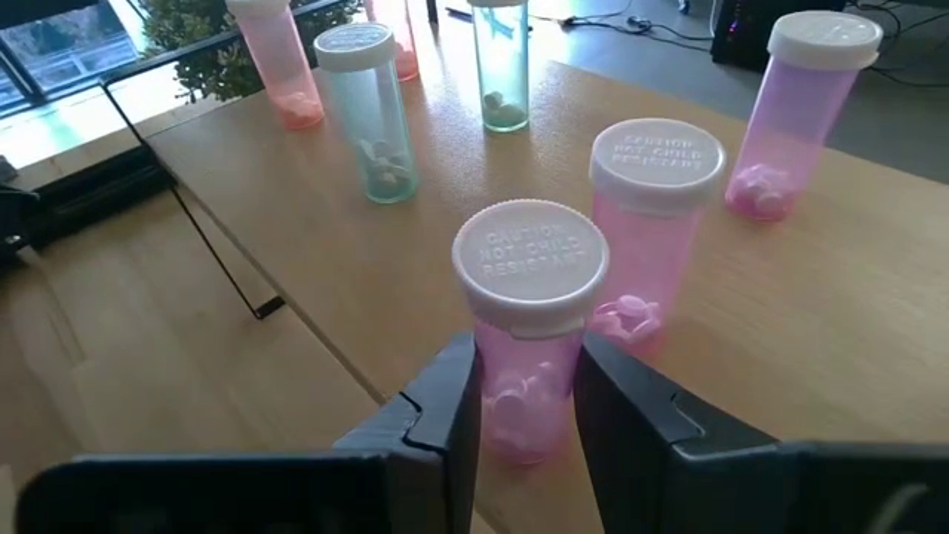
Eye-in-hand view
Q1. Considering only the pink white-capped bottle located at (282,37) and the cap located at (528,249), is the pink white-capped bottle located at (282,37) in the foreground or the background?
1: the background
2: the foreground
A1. 1

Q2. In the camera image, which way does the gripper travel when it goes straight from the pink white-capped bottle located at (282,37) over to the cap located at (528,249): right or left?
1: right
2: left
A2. 1

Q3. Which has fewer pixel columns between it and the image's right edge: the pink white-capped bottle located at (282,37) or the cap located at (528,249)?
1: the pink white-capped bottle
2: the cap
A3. 2

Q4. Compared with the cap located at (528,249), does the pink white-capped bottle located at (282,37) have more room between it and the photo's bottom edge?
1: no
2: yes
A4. 2

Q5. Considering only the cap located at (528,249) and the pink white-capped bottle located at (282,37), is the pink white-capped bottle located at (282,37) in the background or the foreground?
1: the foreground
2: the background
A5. 2

